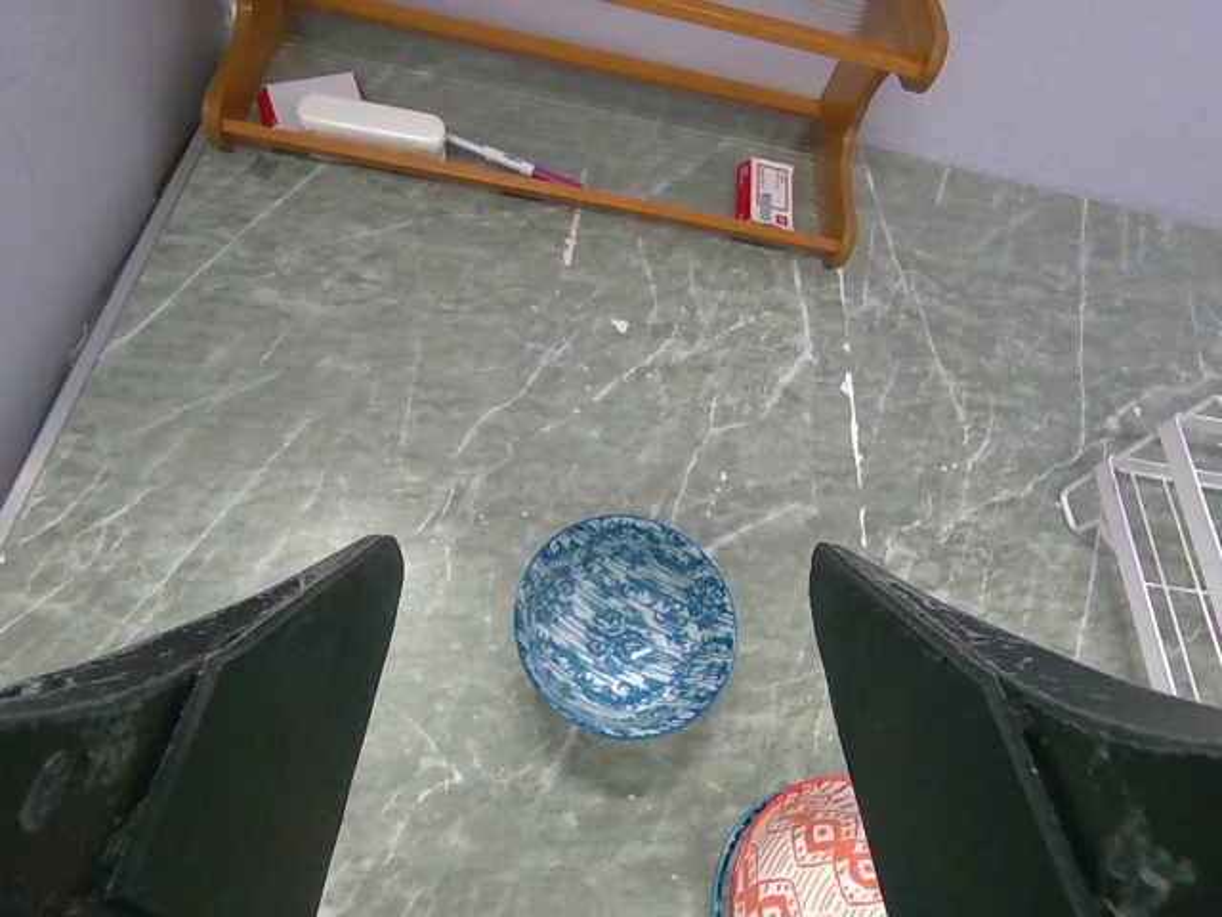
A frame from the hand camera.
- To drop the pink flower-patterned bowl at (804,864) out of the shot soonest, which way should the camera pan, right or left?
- left
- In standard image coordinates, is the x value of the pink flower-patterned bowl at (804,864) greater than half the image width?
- yes
